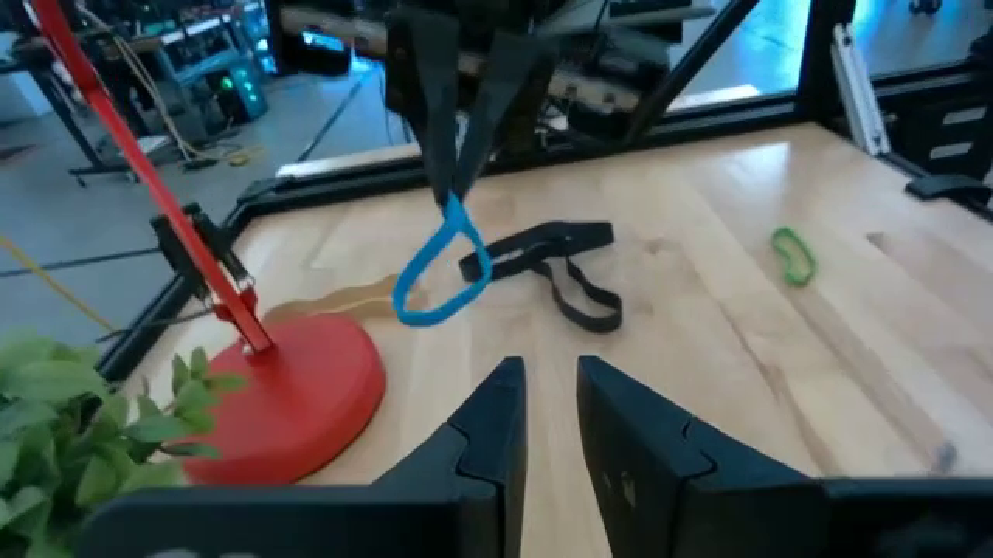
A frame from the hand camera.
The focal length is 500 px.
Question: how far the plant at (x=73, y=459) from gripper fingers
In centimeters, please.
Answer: Around 20.1 centimeters.

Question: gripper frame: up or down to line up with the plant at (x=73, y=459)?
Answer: Down.

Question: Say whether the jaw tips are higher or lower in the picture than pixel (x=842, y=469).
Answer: Higher.

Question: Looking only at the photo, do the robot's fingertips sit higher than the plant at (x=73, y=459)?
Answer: Yes.

